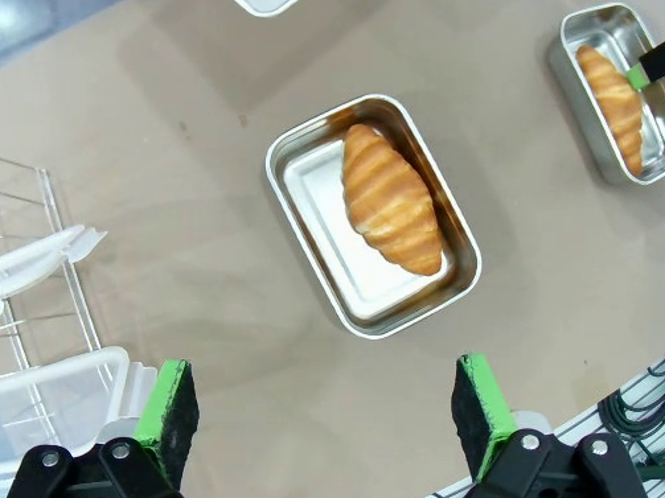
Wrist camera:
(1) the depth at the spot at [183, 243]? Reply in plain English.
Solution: From where the picture was taken, the spot at [183, 243] is about 16.8 inches away.
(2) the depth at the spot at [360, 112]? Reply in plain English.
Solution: From where the picture was taken, the spot at [360, 112] is about 16.0 inches away.
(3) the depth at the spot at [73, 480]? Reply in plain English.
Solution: From where the picture was taken, the spot at [73, 480] is about 3.4 inches away.
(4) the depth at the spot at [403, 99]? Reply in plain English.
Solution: From where the picture was taken, the spot at [403, 99] is about 17.4 inches away.
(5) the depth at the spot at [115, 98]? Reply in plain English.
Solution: From where the picture was taken, the spot at [115, 98] is about 16.9 inches away.
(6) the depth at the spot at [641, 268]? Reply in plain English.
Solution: From where the picture was taken, the spot at [641, 268] is about 17.6 inches away.
